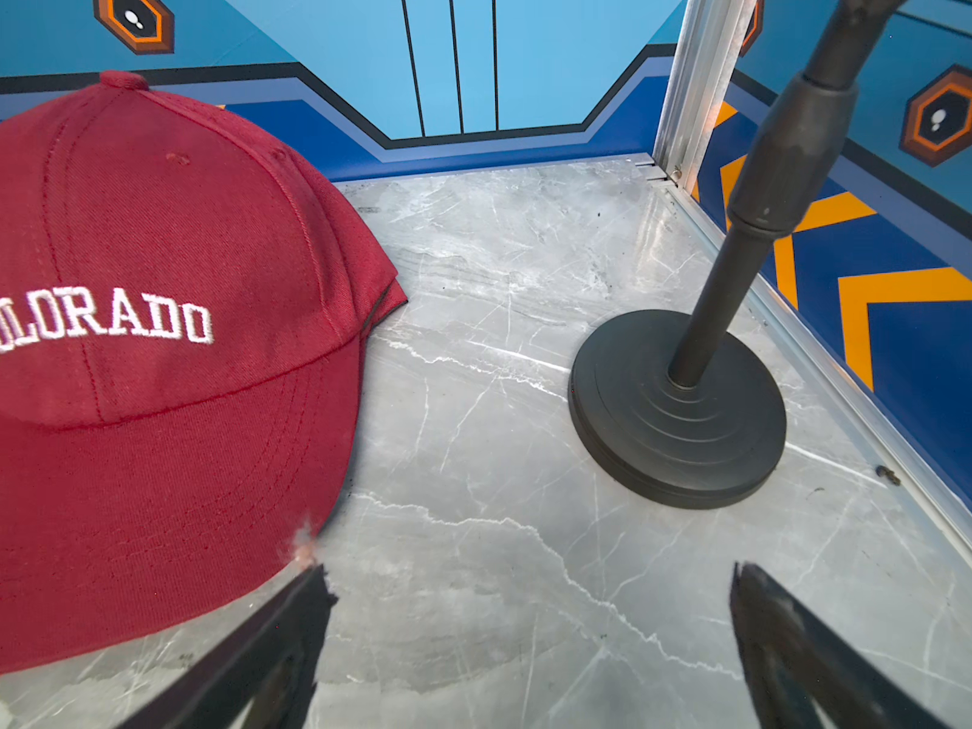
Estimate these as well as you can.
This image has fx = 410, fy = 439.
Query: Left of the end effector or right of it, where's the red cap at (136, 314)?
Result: Left.
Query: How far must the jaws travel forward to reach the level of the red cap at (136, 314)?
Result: 8.4 cm.
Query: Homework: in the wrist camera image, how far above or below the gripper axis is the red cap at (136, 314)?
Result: 3.1 cm up.
